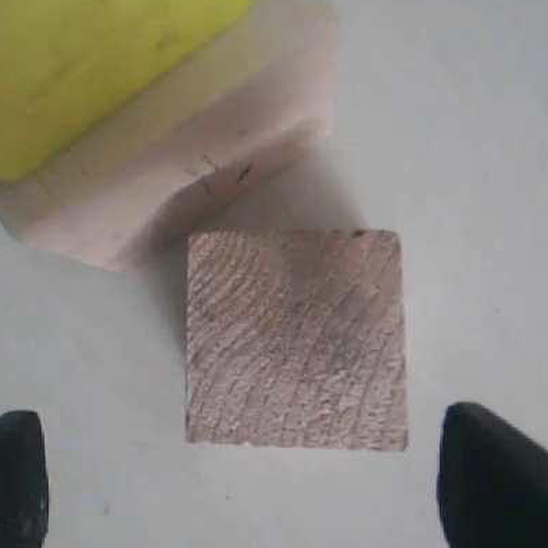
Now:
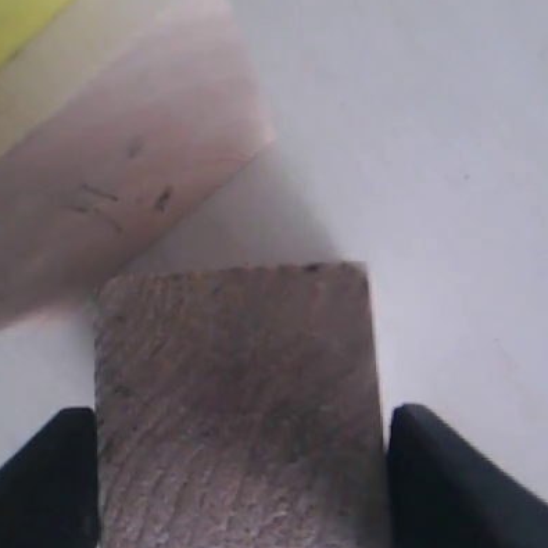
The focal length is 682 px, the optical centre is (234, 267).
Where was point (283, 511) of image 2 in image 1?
[327, 410]
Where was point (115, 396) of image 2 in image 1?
[203, 320]
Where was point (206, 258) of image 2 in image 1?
[257, 228]
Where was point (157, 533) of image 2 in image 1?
[230, 422]
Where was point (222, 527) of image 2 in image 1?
[280, 420]
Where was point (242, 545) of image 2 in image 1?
[294, 433]
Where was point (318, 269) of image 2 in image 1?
[363, 235]
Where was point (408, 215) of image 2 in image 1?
[425, 207]
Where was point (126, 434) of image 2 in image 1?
[211, 348]
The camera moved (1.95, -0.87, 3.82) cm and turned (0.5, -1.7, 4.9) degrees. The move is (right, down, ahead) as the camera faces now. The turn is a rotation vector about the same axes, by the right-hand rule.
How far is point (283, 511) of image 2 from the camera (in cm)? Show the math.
Match in image 1: (327, 410)
Lens distortion: small
With the camera's turn undone = (327, 410) rotated by (-0.5, 1.7, -4.9) degrees = (360, 408)
Disparity in y = 408 − 511 = -103 px
Pixels from centre = 408 − 267 = 141 px
Depth = (focal length × move down − pixels from centre × move ahead) ÷ disparity = (682 × (-0.87) − 141 × 3.82) ÷ (-103) = (-593.34 − 538.62) ÷ (-103) = -1131.96 ÷ (-103) = 11.0 cm
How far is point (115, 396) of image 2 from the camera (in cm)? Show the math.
Match in image 1: (203, 320)
Lens distortion: small
With the camera's turn undone = (203, 320) rotated by (-0.5, 1.7, -4.9) degrees = (228, 328)
Disparity in x = 228 − 115 = 113 px
Pixels from centre = 228 − 234 = -6 px
Depth = (focal length × move right − pixels from centre × move ahead) ÷ disparity = (682 × 1.95 − (-6) × 3.82) ÷ 113 = (1329.9 − (-22.92)) ÷ 113 = 1352.82 ÷ 113 = 12.0 cm
